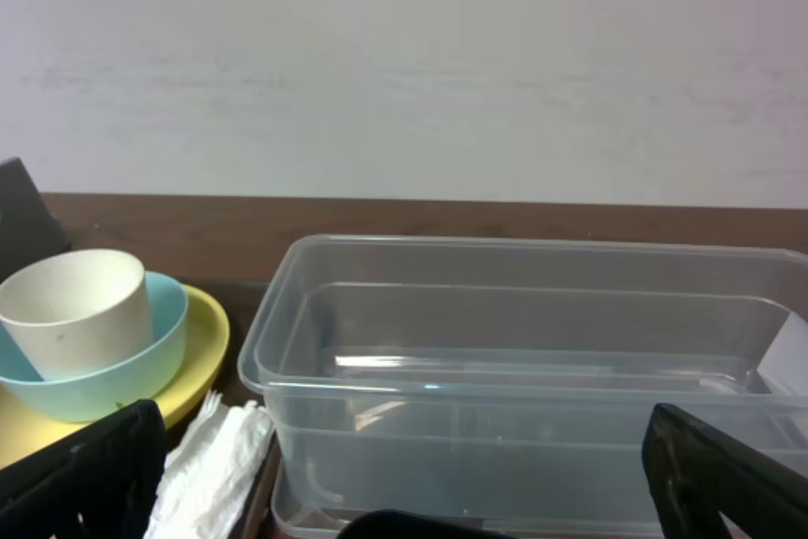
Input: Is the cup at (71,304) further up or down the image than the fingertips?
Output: Up
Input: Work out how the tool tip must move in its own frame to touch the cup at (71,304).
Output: 222 millimeters to the left, 86 millimeters down and 211 millimeters forward
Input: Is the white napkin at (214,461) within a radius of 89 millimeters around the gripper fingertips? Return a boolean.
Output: False
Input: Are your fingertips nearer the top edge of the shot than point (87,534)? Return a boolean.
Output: True
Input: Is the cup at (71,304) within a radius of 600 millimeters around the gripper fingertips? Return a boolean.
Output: True
